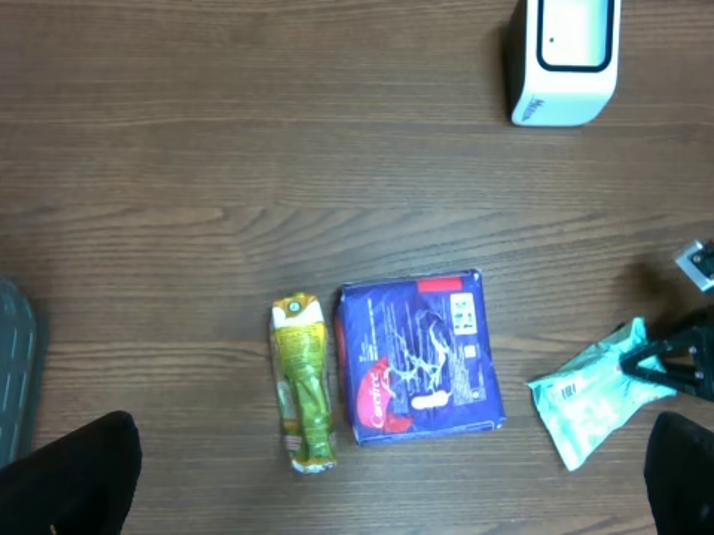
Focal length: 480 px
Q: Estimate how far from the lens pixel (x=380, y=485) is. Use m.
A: 0.414 m
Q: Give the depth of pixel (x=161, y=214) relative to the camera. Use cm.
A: 45.2 cm
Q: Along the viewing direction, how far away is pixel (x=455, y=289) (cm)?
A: 39.2 cm
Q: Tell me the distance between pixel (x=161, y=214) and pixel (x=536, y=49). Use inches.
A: 14.7 in
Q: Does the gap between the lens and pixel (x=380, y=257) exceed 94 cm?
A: No
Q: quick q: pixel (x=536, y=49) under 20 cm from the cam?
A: No
